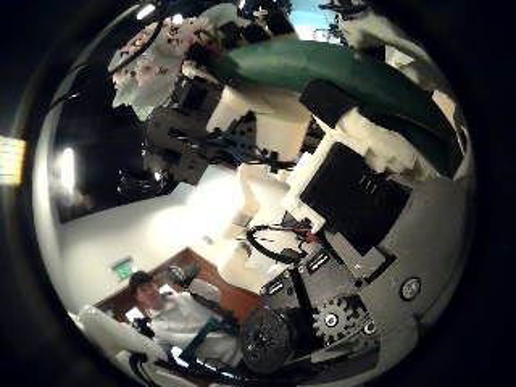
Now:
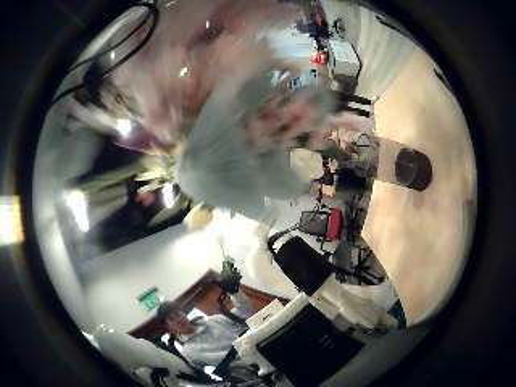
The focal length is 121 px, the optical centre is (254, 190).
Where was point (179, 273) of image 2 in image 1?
[156, 246]
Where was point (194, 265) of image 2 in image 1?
[172, 239]
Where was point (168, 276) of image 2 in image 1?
[145, 247]
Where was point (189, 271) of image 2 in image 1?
[166, 245]
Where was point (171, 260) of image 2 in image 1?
[150, 231]
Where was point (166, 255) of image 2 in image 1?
[146, 225]
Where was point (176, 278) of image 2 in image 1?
[152, 250]
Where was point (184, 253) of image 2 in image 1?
[164, 226]
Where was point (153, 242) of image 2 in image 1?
[135, 210]
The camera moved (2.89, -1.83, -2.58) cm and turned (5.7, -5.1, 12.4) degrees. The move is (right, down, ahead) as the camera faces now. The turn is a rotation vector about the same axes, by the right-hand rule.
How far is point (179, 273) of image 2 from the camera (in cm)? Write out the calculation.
Match in image 1: (156, 246)
Lens distortion: too large to triangulate
Estimated depth ≈ 140.5 cm
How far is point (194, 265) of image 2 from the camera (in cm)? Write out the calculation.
Match in image 1: (172, 239)
Lens distortion: too large to triangulate
Estimated depth ≈ 162.5 cm
